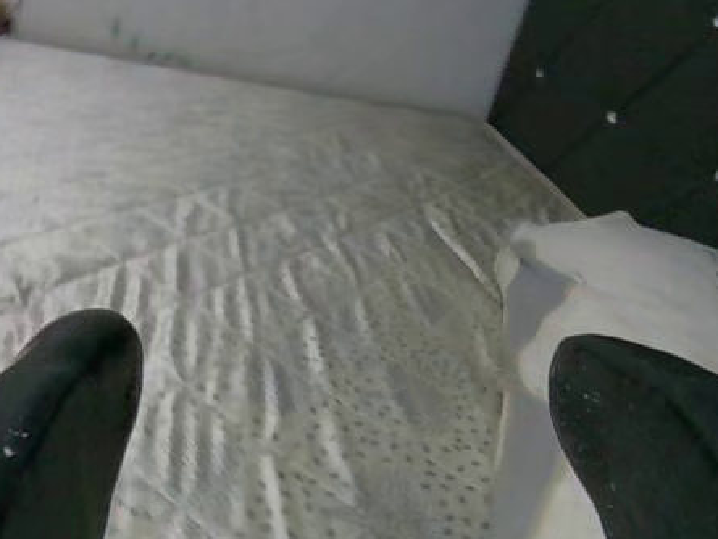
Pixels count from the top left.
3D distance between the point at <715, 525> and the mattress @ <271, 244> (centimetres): 77
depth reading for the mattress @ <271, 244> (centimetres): 82
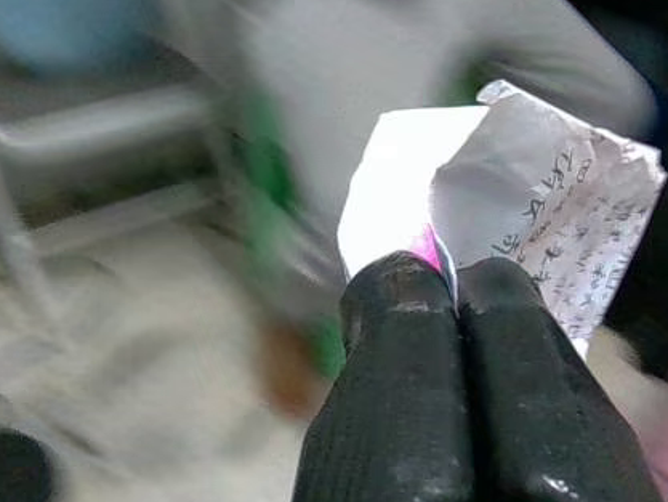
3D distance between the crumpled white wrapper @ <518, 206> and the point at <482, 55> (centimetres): 78
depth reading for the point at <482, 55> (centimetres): 84
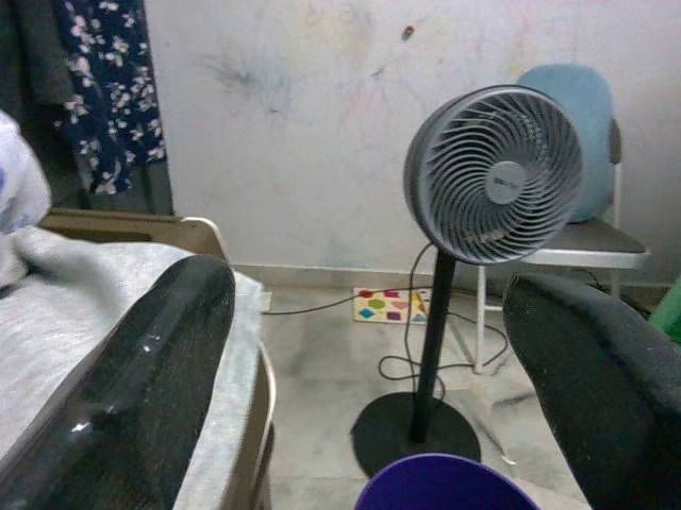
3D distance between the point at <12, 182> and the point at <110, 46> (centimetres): 80
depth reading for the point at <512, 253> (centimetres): 64
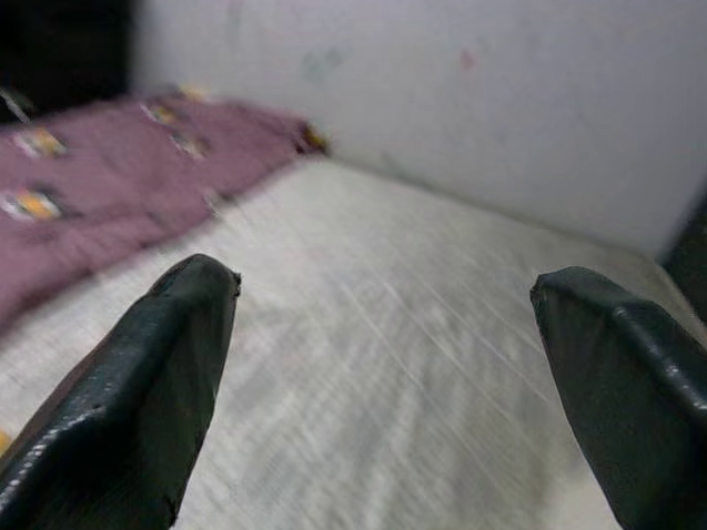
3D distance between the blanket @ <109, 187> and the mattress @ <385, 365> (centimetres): 69
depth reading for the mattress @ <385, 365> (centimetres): 68
